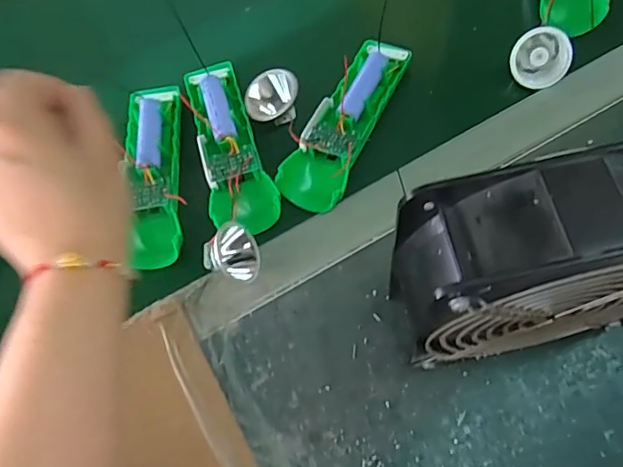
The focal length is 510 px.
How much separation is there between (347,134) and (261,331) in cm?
15.8

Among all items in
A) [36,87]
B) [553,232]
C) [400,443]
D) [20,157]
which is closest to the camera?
[553,232]

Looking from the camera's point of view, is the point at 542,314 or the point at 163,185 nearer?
the point at 542,314

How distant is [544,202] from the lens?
0.214 m

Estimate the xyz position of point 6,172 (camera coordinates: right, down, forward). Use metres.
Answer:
(-0.139, -0.027, 0.242)

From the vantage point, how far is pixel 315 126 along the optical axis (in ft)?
1.298

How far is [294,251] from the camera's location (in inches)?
14.80

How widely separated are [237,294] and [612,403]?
0.843 feet

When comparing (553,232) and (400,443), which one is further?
(400,443)

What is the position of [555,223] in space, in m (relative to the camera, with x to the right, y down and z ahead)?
(0.101, -0.004, 0.210)

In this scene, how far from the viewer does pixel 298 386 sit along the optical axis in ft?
1.095

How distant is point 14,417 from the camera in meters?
0.198

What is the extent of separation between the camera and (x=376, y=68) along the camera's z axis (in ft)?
1.332

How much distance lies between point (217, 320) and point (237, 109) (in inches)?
6.71

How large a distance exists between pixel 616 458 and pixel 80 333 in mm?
312

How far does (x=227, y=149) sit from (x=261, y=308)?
124mm

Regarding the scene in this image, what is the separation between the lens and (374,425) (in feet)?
1.045

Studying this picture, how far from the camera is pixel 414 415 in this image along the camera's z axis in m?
0.319

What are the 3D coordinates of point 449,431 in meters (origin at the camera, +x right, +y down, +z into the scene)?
(0.088, 0.126, 0.312)

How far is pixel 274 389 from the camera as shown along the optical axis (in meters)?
0.335

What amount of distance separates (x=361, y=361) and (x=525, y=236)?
16.0 centimetres

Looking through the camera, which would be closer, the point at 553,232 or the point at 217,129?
the point at 553,232

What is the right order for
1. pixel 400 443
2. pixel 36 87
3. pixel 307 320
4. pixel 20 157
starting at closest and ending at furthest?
pixel 20 157 → pixel 36 87 → pixel 400 443 → pixel 307 320
